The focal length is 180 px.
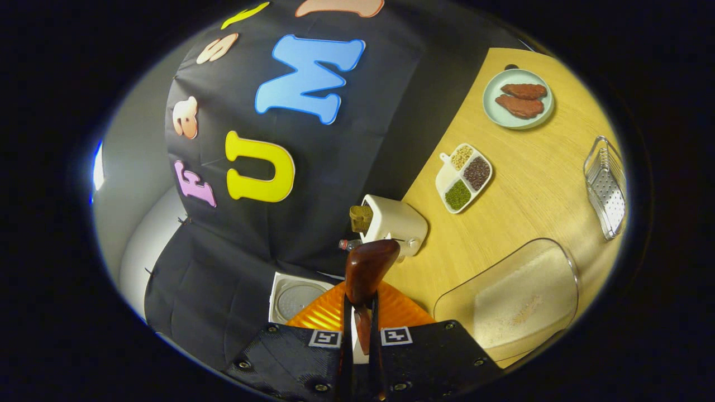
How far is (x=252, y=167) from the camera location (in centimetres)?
61.3

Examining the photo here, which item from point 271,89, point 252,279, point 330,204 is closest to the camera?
point 271,89

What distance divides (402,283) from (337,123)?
62.7cm

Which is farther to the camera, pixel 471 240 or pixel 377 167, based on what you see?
pixel 377 167

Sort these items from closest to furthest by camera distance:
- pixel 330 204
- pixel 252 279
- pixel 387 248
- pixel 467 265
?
1. pixel 387 248
2. pixel 467 265
3. pixel 330 204
4. pixel 252 279

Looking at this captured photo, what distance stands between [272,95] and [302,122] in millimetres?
169

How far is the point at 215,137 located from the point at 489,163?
92.6 centimetres

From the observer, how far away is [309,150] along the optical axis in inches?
23.07

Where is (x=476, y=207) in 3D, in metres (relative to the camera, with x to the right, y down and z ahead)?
(0.253, 0.010, 0.330)

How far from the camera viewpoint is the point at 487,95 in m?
0.266

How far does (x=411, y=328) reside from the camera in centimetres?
6.3

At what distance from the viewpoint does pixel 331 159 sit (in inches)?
23.83

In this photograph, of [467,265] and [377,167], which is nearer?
[467,265]

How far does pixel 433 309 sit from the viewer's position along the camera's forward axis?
0.342 m

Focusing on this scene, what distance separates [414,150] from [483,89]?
0.341m

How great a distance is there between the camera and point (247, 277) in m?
0.854

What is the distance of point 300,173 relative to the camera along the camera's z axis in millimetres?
639

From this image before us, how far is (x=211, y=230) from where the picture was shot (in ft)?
2.821

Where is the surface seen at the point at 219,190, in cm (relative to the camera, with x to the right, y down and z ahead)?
(-67.8, -7.5, 67.7)

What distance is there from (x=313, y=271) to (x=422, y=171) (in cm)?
91.0

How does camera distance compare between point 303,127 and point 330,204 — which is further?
point 330,204

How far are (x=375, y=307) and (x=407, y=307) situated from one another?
2.0 cm

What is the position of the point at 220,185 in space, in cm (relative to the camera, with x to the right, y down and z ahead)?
(-65.1, -10.0, 66.1)
